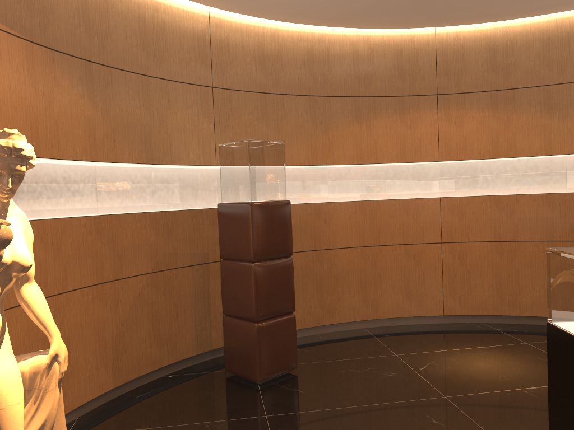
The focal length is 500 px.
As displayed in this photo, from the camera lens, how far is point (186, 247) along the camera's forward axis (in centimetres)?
451

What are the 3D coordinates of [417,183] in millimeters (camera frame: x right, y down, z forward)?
(1468, -357, 5601)

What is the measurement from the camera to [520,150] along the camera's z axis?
5411 millimetres

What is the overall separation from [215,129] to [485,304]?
3535mm

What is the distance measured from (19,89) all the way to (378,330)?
13.6 ft

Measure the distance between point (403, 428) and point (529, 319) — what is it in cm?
302

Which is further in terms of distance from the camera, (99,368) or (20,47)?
(99,368)

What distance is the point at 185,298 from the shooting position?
4.50m

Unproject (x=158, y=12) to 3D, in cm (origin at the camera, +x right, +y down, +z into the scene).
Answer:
(-111, -175, 429)

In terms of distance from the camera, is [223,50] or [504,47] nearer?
[223,50]

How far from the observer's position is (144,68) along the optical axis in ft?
13.7

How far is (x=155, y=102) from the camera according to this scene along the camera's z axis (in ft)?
14.0

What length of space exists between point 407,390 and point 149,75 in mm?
3307

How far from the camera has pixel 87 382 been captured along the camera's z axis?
360 centimetres

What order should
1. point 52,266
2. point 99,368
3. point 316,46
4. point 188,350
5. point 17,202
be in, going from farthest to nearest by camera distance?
point 316,46
point 188,350
point 99,368
point 52,266
point 17,202

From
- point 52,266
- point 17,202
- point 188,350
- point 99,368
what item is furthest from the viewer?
point 188,350

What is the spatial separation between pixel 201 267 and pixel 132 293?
2.52ft

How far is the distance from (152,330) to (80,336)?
735 millimetres

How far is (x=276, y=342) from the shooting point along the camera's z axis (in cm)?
411

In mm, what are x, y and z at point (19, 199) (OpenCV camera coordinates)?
(-1653, -95, 3077)

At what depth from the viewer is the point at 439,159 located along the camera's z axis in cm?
559

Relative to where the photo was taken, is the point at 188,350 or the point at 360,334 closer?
the point at 188,350

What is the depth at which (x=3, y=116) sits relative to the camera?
117 inches
